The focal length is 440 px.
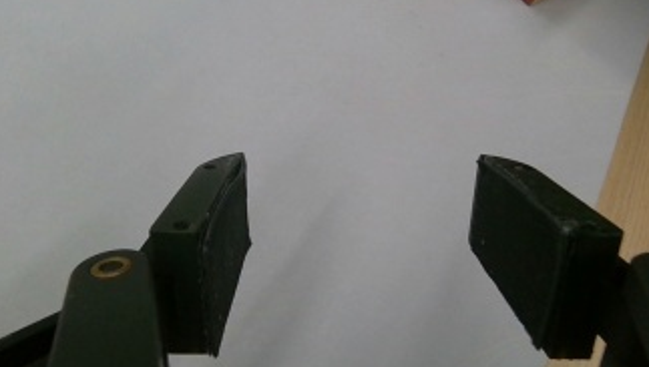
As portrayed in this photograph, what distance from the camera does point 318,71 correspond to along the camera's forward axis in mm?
205

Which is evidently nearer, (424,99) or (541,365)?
(541,365)

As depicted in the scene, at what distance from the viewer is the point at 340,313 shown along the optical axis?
0.537ft

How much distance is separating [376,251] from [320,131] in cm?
5.8

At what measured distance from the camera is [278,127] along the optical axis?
0.625 feet

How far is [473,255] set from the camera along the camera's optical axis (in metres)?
0.182

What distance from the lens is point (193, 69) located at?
195 mm

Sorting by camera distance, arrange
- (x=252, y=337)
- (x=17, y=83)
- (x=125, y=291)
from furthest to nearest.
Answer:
(x=17, y=83), (x=252, y=337), (x=125, y=291)

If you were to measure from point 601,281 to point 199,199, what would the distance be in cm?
7.3

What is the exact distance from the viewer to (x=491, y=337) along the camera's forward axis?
0.169 meters

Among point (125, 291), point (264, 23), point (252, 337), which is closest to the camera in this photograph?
point (125, 291)

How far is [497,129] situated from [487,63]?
0.129ft

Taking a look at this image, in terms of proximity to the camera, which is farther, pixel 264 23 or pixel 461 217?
pixel 264 23

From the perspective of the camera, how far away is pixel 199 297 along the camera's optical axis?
0.075 m

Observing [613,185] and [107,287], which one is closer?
[107,287]

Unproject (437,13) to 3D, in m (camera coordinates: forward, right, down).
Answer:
(0.233, 0.060, -0.091)

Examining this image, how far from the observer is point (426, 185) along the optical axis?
7.53 inches

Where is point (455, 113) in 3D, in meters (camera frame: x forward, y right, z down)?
(0.209, 0.062, -0.034)

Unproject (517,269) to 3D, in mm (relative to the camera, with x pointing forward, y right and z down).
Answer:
(88, 38, 17)

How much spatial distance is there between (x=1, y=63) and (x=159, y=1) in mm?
73

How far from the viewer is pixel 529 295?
3.28 inches

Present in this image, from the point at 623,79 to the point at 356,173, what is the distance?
162 mm

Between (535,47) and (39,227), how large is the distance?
0.248 m
